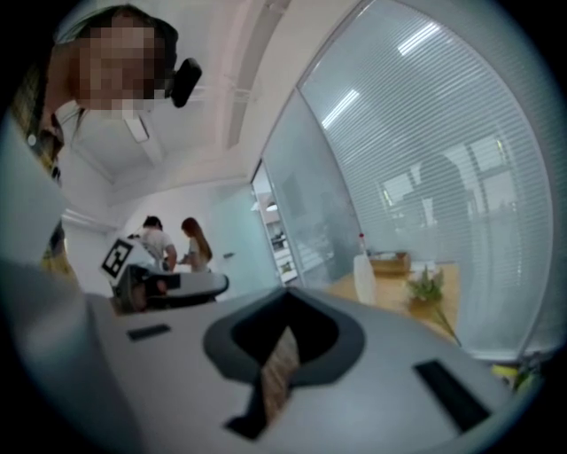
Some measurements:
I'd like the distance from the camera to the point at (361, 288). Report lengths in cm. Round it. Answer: 42 centimetres
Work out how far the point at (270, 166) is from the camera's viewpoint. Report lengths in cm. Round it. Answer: 183 centimetres
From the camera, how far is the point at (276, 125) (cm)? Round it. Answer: 144 centimetres
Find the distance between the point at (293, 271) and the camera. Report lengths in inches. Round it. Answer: 110 inches
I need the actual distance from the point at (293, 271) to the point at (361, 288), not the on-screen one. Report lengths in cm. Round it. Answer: 252 centimetres
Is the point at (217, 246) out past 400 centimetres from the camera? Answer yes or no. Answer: no
